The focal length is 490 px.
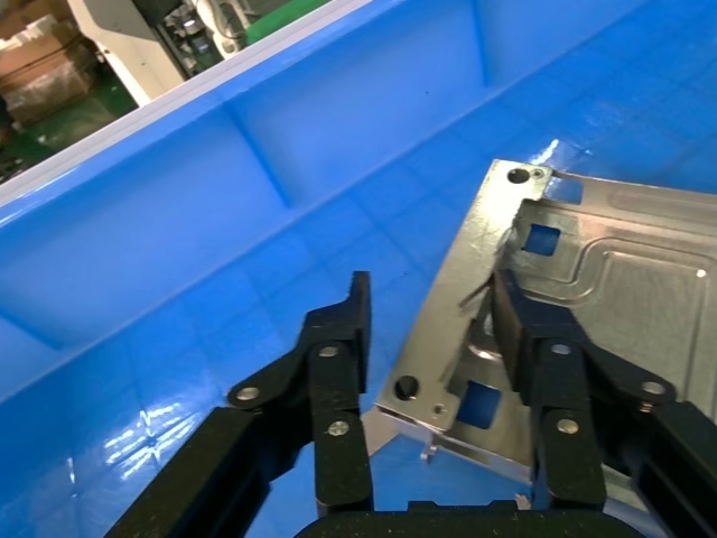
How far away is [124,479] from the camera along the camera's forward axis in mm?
230

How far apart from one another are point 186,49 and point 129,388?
1.492 meters

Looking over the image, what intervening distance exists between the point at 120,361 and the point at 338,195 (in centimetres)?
15.2

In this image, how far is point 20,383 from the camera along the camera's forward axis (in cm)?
28.4

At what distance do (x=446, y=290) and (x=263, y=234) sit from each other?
14.2 cm

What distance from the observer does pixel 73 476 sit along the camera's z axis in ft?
0.789

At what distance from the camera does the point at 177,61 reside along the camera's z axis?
1495 millimetres

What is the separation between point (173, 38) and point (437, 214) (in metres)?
1.498

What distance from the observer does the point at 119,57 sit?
1404 millimetres

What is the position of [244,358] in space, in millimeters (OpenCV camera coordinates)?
(-56, 44, 248)

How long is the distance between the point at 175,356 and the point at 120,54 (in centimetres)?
141.6

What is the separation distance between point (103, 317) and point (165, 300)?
0.107 ft

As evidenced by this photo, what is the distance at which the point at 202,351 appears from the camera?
0.852ft

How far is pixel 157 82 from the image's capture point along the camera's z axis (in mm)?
1465

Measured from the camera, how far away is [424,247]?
25.0 centimetres

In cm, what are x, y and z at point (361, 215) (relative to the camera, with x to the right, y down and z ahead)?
(0.2, -3.0, 27.8)

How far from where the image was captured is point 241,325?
10.27 inches

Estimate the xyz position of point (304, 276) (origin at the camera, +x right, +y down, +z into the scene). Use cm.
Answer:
(-2.9, 0.4, 26.6)
